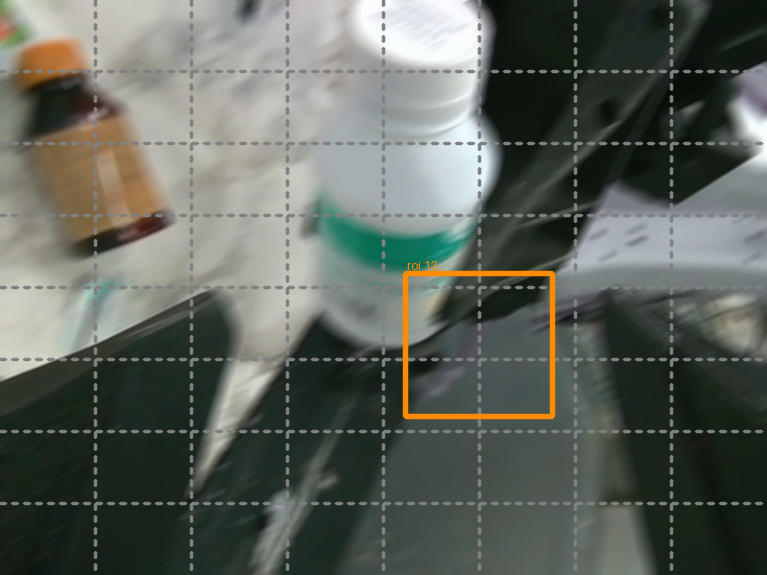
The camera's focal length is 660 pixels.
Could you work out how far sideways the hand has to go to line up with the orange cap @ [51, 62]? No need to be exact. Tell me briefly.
Probably 172 millimetres to the left.
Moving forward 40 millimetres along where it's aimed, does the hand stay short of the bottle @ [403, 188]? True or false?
false
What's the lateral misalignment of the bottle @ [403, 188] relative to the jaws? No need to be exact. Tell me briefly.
Close to 2 millimetres to the left.
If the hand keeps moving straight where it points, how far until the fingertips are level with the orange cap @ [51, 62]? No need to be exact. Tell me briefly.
167 millimetres.
